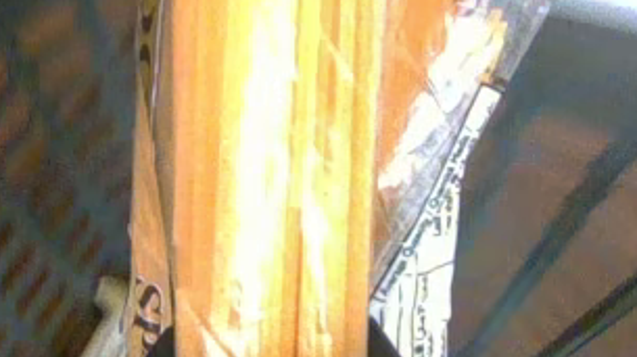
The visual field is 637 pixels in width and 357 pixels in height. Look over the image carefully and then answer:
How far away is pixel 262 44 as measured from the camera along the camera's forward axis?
0.207 ft

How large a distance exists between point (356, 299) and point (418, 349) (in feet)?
0.151

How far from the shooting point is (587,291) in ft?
0.905

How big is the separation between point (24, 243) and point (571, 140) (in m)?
0.234

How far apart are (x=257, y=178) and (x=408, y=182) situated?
0.046m

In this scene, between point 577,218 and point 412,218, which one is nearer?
point 412,218

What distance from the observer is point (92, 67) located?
288 mm

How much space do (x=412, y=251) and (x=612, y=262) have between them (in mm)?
176

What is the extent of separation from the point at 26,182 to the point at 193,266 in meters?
0.250

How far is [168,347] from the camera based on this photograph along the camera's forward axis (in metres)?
0.085

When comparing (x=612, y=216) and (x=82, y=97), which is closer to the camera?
(x=612, y=216)

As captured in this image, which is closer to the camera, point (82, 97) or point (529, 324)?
point (82, 97)

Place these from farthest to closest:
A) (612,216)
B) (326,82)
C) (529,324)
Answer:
(529,324) > (612,216) > (326,82)

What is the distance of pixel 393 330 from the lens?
0.108m

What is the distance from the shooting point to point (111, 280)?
1.282 feet

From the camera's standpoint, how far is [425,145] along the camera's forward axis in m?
0.105

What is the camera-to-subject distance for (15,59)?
0.253 metres

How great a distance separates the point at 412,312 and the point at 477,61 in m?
0.040

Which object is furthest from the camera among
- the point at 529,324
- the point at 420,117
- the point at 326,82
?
the point at 529,324

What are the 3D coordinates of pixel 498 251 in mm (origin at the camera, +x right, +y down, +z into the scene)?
(78, 31, 306)

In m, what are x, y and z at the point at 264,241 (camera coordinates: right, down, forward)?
(-0.005, 0.006, 0.065)

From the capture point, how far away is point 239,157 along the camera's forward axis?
6.4 centimetres

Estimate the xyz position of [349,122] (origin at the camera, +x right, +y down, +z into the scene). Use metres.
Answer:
(0.003, -0.006, 0.066)
